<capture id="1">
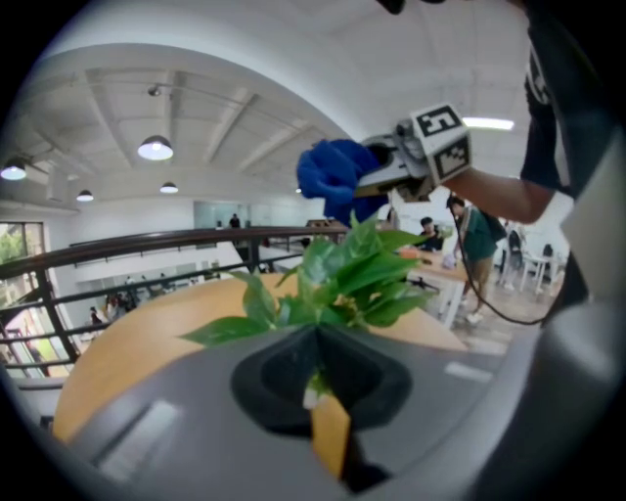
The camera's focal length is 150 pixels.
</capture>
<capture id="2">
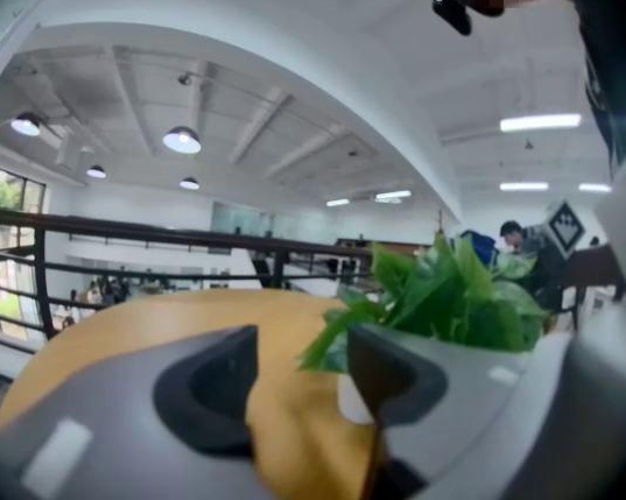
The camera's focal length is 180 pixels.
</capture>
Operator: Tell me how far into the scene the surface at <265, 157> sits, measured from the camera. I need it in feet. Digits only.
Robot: 16.7
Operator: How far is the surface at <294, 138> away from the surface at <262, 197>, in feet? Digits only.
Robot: 10.4
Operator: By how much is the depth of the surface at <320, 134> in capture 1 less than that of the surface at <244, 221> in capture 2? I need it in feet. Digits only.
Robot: 10.1
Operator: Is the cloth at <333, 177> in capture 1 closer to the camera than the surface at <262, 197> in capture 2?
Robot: yes
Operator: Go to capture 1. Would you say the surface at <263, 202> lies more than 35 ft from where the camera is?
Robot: no
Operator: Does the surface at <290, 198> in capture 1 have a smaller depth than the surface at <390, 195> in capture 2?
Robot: no
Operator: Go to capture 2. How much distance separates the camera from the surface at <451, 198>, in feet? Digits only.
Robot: 11.3
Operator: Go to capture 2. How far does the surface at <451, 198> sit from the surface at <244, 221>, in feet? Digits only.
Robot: 21.8
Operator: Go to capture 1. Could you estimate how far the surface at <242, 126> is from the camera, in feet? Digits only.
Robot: 9.5
